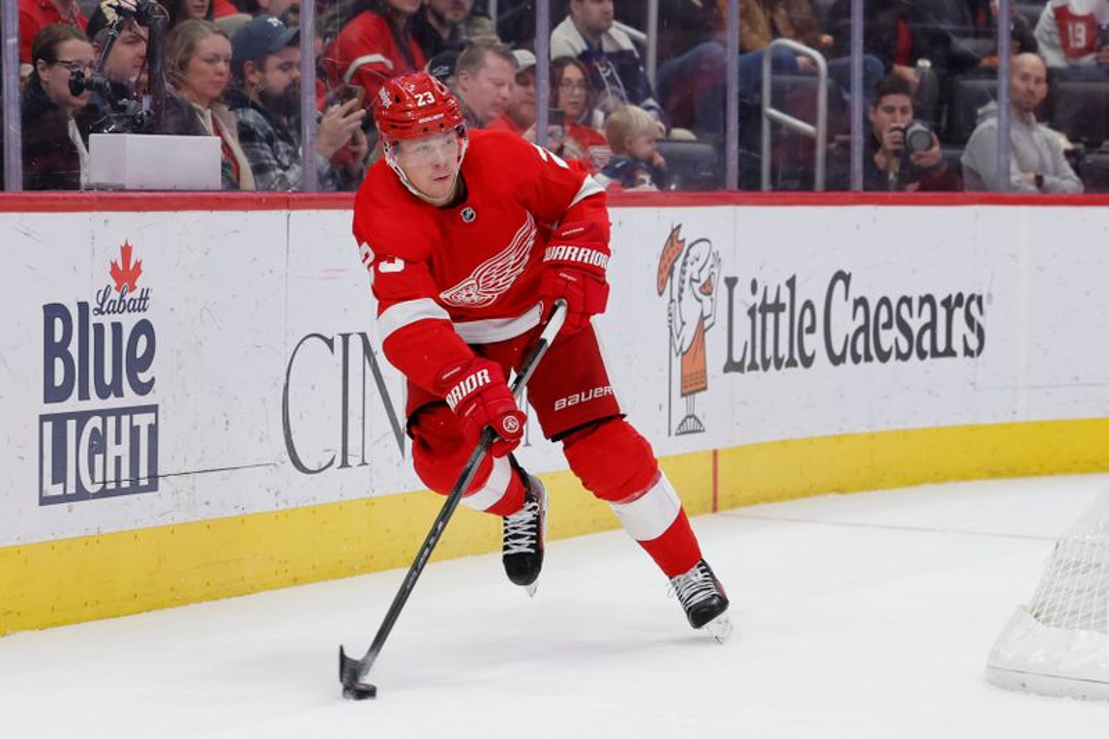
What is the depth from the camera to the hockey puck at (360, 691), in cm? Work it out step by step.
Edges: (342, 691), (377, 691)
Physical span across the line of sight ≈ 6.0 cm
Span in pixels = 377 - 342 = 35 px
Focal length ≈ 3790 px
Depth = focal length × physical span / span in pixels = 3790 × 6.0 / 35 = 649.7 cm
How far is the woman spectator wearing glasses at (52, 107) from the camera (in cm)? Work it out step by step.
Edges: (60, 23), (50, 190)
Physical span across the line of sight ≈ 35.9 cm
Span in pixels = √((60 - 50)² + (190 - 23)²) = 167 px
Depth = focal length × physical span / span in pixels = 3790 × 35.9 / 167 = 814.7 cm
